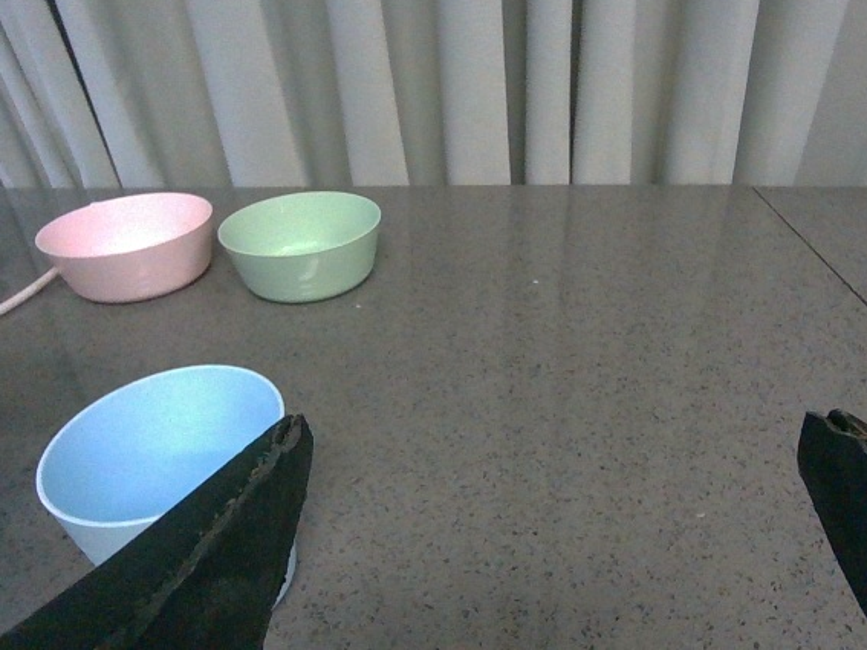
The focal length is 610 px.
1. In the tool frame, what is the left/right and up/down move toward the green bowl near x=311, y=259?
The gripper should go 130 mm left and 118 mm down.
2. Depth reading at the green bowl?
About 412 mm from the camera.
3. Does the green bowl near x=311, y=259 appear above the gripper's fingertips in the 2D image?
Yes.
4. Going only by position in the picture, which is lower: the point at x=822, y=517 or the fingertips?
In the picture, the point at x=822, y=517 appears lower than the fingertips.
